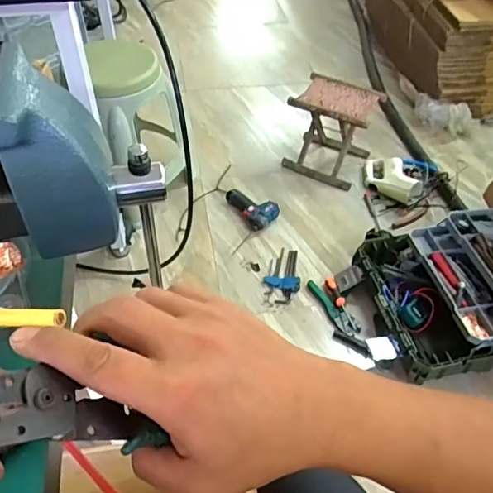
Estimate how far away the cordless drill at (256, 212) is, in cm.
169.3
